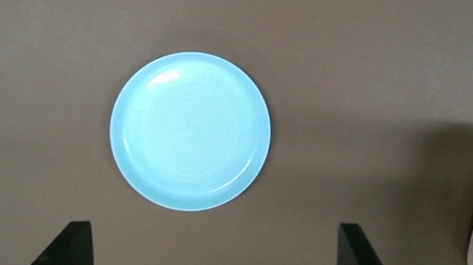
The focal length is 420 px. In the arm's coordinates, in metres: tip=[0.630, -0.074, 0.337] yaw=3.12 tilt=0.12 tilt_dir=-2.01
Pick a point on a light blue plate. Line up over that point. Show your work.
Light blue plate: pixel (190, 124)
Where the gripper would land: (219, 147)
Error right in the picture: about -0.035 m
Error up in the picture: about 0.027 m
Picture right, in the arm's axes = (cos(yaw), sin(yaw)) = (cos(3.12), sin(3.12)) = (-1.000, 0.022)
Picture up, in the arm's axes = (-sin(yaw), cos(yaw)) = (-0.022, -1.000)
Move = error right * picture right + error up * picture up = -0.035 * (-1.000, 0.022) + 0.027 * (-0.022, -1.000) = (0.034, -0.028) m
Goal = tip + move = (0.630, -0.074) + (0.034, -0.028) = (0.664, -0.102) m
Length of the move = sqrt(0.034^2 + (-0.028)^2) = 0.044 m
Lined up already (within 0.02 m)? 0.044 >= 0.02, so no
